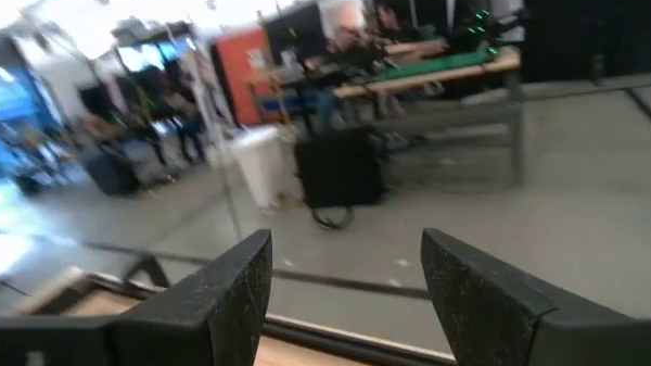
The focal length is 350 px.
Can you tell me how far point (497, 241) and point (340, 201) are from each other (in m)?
1.126

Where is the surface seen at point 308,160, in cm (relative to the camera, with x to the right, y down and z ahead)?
(-12.6, -16.9, 261.6)

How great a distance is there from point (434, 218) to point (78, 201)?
4.683 m

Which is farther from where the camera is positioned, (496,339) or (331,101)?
(331,101)

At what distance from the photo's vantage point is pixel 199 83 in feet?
16.271

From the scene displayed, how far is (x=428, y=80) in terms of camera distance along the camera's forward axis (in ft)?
7.924

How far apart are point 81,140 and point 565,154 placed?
557.7cm

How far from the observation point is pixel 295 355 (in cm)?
45.5

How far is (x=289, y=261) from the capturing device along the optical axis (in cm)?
230.3

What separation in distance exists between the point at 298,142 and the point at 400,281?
4.039 feet

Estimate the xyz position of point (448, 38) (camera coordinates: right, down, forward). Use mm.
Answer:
(956, -1122, 2744)

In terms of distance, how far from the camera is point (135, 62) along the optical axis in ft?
15.221

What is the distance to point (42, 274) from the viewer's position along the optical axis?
2902mm

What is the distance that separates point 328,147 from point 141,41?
3791 millimetres

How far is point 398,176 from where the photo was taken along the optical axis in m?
3.142

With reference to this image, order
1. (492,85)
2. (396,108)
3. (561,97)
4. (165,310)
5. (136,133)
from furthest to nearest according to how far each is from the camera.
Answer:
(136,133), (561,97), (396,108), (492,85), (165,310)

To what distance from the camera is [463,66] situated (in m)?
2.299

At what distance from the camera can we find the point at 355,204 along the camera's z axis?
2698 millimetres

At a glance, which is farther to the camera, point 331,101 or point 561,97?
point 561,97

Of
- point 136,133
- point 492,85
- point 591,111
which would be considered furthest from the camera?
point 136,133

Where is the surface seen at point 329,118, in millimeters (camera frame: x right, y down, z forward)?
(32, -566, 3123)

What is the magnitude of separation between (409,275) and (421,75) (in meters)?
1.346

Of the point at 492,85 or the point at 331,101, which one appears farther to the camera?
the point at 331,101
